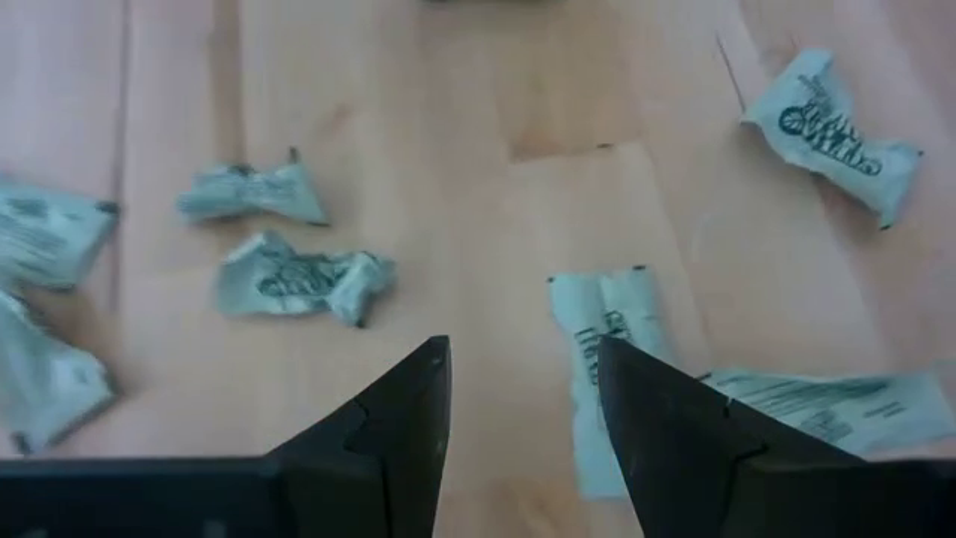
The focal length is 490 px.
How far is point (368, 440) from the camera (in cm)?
6.2
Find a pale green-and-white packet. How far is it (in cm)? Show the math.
Position in the image: (801, 112)
Edges: (778, 78), (904, 198)
Apparent size = √((904 - 778)² + (198 - 78)²) = 174 px
Physical size ≈ 4.9 cm
Distance from the camera = focal length × physical size / apparent size = 490 × 4.9 / 174 = 13.8 cm
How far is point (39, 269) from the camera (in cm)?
15.3
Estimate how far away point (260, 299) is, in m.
0.143
